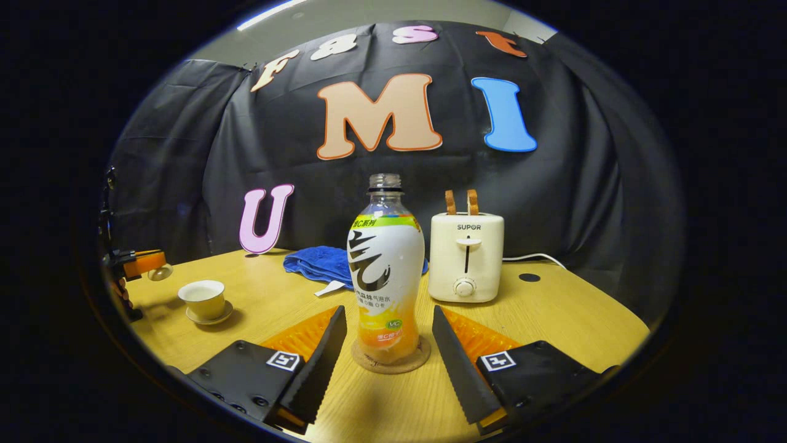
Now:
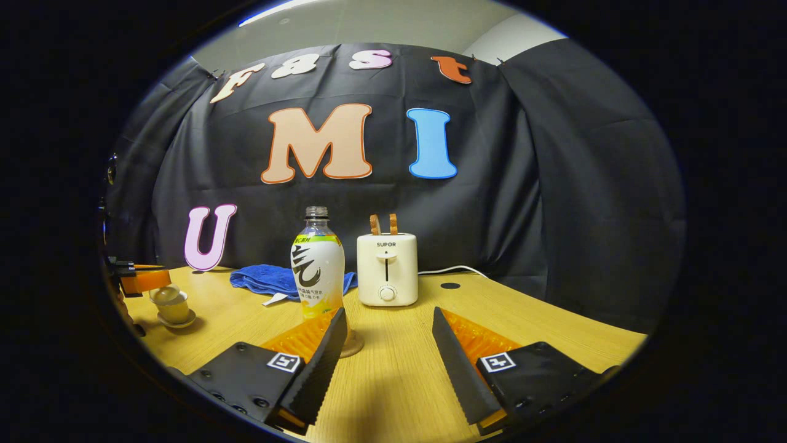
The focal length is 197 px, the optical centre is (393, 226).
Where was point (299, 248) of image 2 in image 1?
[359, 236]
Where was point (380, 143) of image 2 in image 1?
[448, 113]
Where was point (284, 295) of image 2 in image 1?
[341, 284]
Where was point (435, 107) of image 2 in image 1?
[500, 77]
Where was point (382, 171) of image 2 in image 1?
[454, 142]
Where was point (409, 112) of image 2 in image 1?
[474, 81]
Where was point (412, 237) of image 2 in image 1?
[498, 219]
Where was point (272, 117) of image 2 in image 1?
[321, 93]
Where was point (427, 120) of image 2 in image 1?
[495, 90]
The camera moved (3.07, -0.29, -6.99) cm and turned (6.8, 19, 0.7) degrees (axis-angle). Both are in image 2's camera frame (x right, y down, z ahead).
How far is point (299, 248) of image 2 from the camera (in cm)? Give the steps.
In image 1: (359, 236)
Lens distortion: too large to triangulate
Estimated depth ≈ 19.4 cm
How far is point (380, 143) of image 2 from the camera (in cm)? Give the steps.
In image 1: (448, 113)
Lens distortion: too large to triangulate
Estimated depth ≈ 61.0 cm
